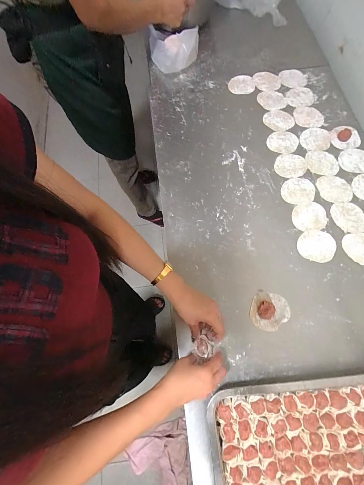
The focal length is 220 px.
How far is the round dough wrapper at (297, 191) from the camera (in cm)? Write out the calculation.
Opposite edges: (280, 191), (315, 191)
Real size ≈ 9.3 cm
Size in pixels = 315 - 280 = 35 px
Distance from the camera = focal length × real size / size in pixels = 220 × 9.3 / 35 = 58.5 cm
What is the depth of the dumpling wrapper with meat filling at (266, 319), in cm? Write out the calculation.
Opposite edges: (249, 311), (290, 311)
Real size ≈ 8.9 cm
Size in pixels = 290 - 249 = 41 px
Distance from the camera = focal length × real size / size in pixels = 220 × 8.9 / 41 = 47.8 cm
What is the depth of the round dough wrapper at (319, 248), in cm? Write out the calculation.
Opposite edges: (296, 246), (336, 246)
Real size ≈ 9.6 cm
Size in pixels = 336 - 296 = 40 px
Distance from the camera = focal length × real size / size in pixels = 220 × 9.6 / 40 = 52.8 cm
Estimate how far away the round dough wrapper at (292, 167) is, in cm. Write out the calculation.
Opposite edges: (273, 166), (307, 166)
Real size ≈ 9.4 cm
Size in pixels = 307 - 273 = 34 px
Distance from the camera = focal length × real size / size in pixels = 220 × 9.4 / 34 = 60.8 cm
